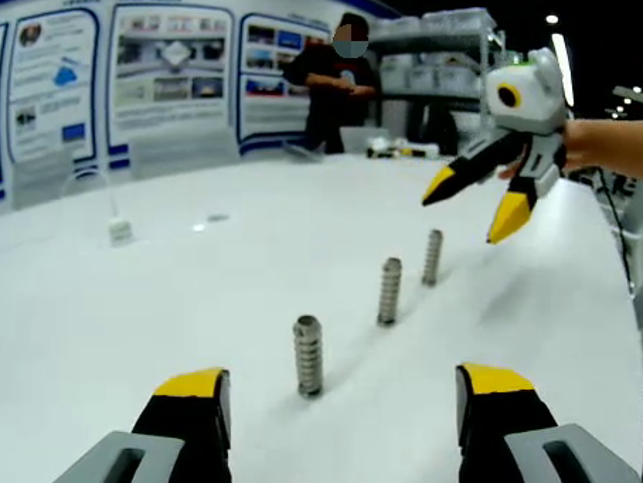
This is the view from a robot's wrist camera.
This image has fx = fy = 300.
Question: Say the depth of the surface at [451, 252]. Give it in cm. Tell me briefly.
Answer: 36 centimetres.

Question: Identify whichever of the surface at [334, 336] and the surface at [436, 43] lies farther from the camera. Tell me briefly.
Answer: The surface at [436, 43], it's more distant.

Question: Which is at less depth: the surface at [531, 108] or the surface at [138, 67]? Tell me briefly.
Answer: The surface at [531, 108] is nearer.

